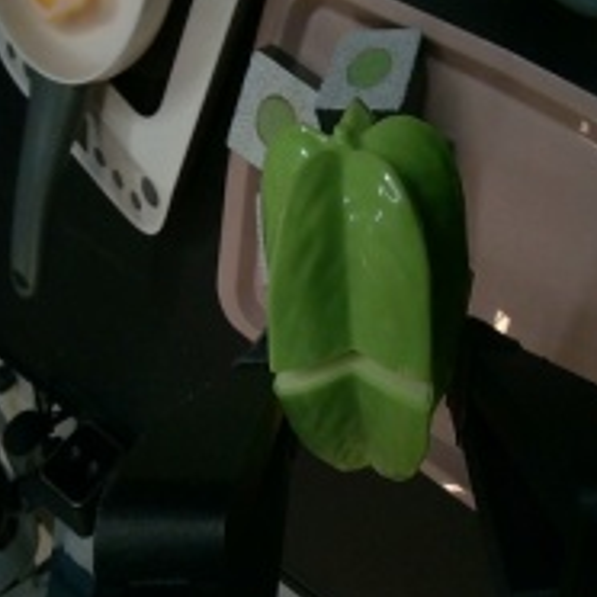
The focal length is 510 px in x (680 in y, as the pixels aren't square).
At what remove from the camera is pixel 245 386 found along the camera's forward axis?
10.3cm

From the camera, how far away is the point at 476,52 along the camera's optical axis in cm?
19.8

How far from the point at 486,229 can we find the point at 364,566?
18.3cm

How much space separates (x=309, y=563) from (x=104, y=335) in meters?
0.192

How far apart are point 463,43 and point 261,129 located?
9.7 cm

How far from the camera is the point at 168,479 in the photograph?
0.077m

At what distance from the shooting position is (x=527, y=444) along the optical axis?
0.279ft

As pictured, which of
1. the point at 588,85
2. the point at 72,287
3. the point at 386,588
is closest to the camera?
the point at 588,85

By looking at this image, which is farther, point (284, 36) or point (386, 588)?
point (386, 588)

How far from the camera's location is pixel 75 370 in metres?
0.411

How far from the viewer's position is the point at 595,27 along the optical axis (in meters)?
0.181

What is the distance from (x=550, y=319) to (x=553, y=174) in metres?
0.047

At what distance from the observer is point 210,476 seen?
0.077 m

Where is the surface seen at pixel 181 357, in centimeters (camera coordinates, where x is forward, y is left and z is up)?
(34.7, 7.8, -3.0)

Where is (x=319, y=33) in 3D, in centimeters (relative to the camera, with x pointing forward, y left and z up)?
(23.7, -1.0, 9.5)

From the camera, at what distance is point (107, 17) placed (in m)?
0.258

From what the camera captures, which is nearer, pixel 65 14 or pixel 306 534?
pixel 65 14

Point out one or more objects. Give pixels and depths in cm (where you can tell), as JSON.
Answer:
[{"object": "salmon-pink plate", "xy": [582, 242], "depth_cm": 20.0}, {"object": "green starfruit", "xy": [357, 287]}]
